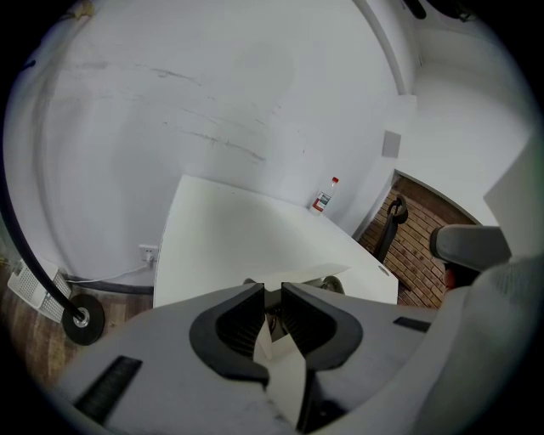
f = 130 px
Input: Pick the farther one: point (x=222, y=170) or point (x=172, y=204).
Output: point (x=222, y=170)
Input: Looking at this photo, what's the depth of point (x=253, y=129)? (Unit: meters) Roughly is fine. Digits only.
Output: 0.40
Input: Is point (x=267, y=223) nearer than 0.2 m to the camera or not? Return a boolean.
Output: False
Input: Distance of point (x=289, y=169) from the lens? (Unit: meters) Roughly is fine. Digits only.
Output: 0.56
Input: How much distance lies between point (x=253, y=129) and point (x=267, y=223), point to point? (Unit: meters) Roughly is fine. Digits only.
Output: 0.33
